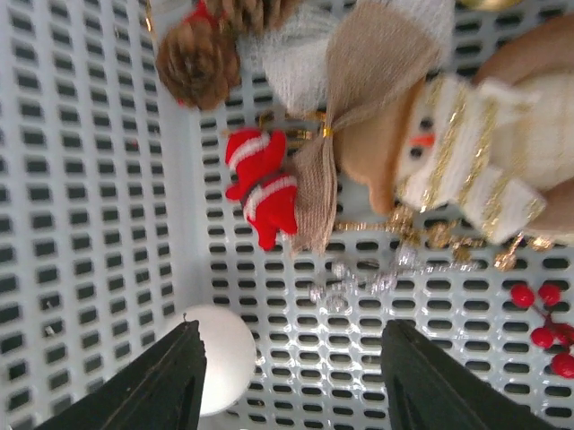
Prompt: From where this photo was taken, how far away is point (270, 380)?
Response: Roughly 18.9 cm.

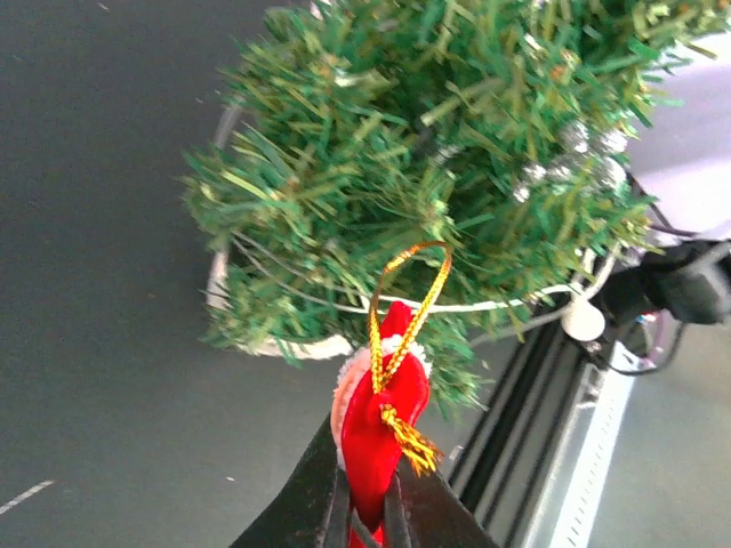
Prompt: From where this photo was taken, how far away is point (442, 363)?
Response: Roughly 17.1 cm.

